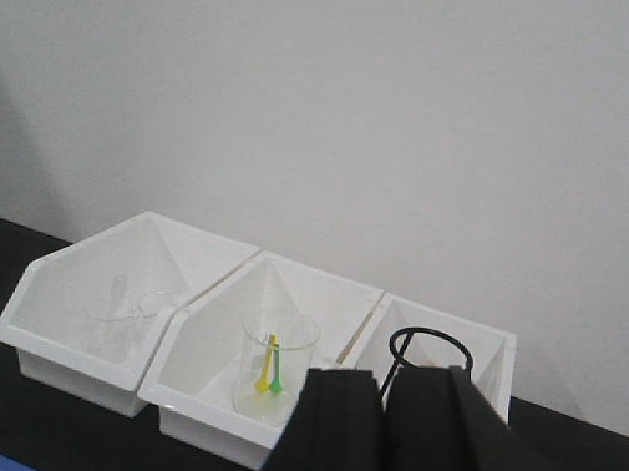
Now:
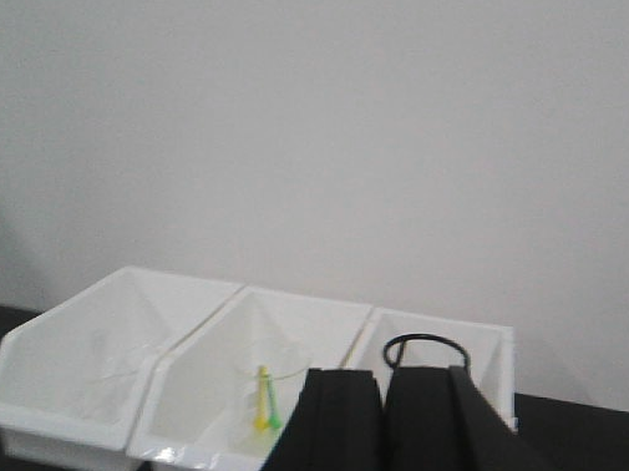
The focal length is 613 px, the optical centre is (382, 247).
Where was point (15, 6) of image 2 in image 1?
out of view
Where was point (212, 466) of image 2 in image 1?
[214, 420]
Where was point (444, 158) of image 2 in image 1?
[479, 158]
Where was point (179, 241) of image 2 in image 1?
[206, 195]
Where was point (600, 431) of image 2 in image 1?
[585, 446]
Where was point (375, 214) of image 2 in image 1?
[401, 202]
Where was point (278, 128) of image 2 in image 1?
[320, 101]
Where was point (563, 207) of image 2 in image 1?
[588, 225]
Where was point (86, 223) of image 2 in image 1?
[117, 162]
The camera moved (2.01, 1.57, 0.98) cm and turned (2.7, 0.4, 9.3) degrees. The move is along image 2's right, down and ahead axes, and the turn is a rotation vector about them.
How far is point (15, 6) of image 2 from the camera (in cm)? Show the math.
In image 1: out of view, so can't triangulate
Estimated depth ≈ 75.0 cm
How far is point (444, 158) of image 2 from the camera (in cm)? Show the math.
In image 1: (479, 158)
Lens distortion: small
Without the rotation = (479, 158) rotated by (-2.7, -0.4, -9.3) degrees = (461, 173)
Shift in x = 461 − 444 = 17 px
Pixels from centre = 461 − 382 = 79 px
Depth = (focal length × move right − pixels from centre × move ahead) / shift = (613 × 2.01 − 79 × 0.98) / 17 = (1232.13 − 77.42) / 17 = 1154.71 / 17 = 67.9 cm
